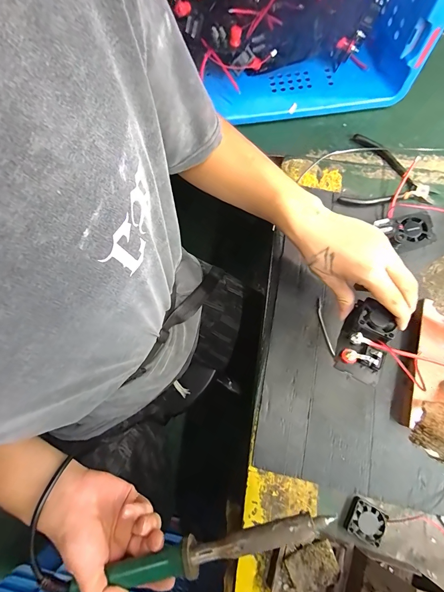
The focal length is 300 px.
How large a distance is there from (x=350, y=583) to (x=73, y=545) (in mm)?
291

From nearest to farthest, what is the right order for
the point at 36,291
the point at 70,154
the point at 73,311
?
the point at 70,154, the point at 36,291, the point at 73,311

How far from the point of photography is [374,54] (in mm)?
494

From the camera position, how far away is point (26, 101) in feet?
0.464

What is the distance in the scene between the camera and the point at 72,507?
294mm

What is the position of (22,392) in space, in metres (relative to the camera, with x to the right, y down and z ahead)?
(-0.155, 0.075, 0.232)

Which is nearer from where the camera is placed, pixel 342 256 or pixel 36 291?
pixel 36 291

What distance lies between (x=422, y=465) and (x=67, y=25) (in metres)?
0.532

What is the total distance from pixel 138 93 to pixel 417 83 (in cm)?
55.3

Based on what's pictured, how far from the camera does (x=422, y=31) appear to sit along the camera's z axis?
40.5 centimetres

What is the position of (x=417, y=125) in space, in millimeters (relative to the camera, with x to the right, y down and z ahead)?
(328, -285, 499)

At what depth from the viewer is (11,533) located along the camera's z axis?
102.5 cm

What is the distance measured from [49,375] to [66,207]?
0.152 m

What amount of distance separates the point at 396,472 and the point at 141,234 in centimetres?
41.7

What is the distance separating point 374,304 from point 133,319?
0.269m

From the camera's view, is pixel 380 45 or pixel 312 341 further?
pixel 380 45

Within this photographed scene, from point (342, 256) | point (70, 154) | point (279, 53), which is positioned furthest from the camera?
point (279, 53)

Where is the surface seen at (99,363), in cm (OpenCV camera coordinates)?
(-12.8, 7.0, 31.1)

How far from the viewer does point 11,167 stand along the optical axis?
14.5cm

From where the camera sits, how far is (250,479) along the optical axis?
0.381 m

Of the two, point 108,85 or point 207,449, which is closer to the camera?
point 108,85

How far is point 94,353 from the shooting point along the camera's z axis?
0.956 feet

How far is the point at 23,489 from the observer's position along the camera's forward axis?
304 mm
